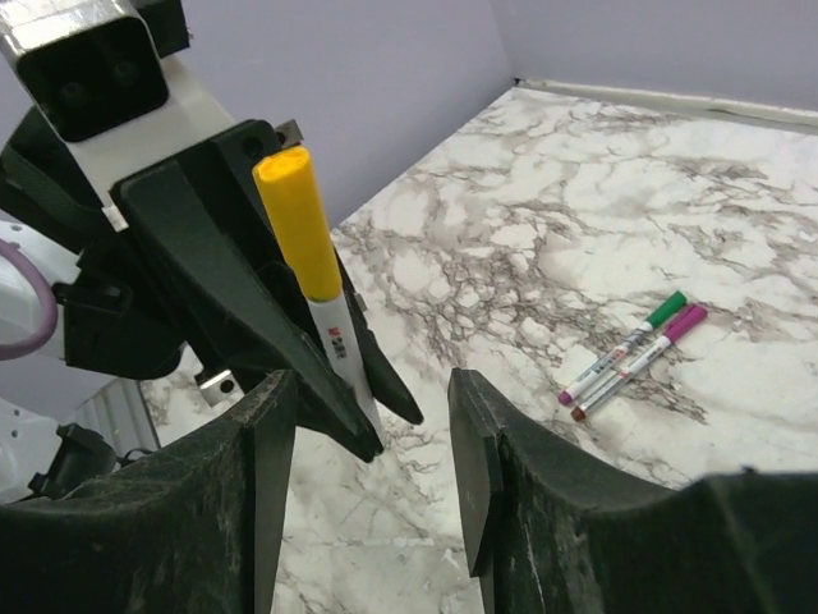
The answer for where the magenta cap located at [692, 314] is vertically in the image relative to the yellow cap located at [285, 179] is down.
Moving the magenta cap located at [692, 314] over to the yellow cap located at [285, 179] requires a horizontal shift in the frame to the left.
